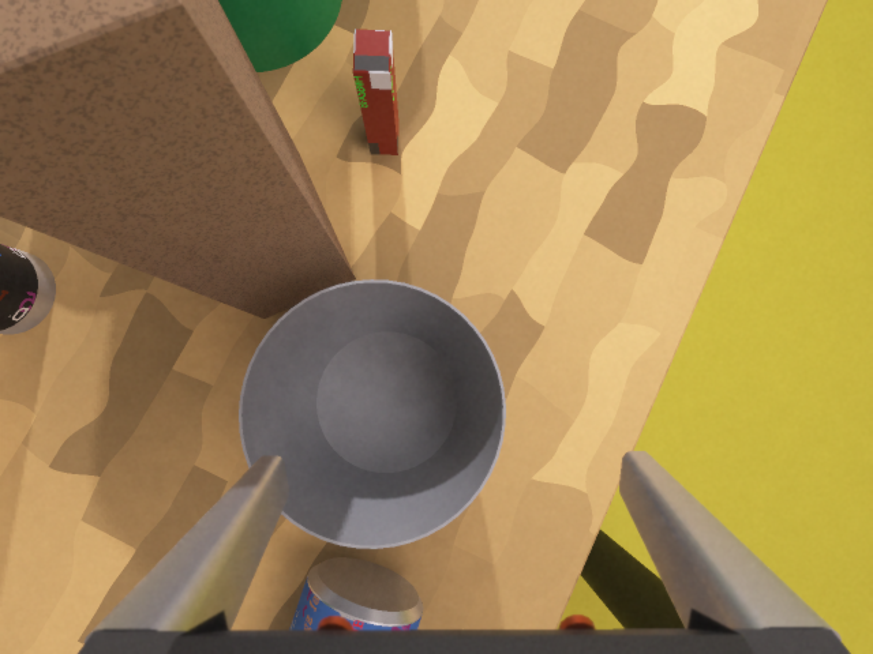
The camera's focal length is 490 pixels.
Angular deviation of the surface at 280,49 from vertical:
1 deg
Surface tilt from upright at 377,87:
0 deg
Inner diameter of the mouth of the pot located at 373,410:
0.115 m
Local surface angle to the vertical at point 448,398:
90 deg
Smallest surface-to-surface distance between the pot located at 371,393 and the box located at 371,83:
0.105 m
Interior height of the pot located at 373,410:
0.091 m
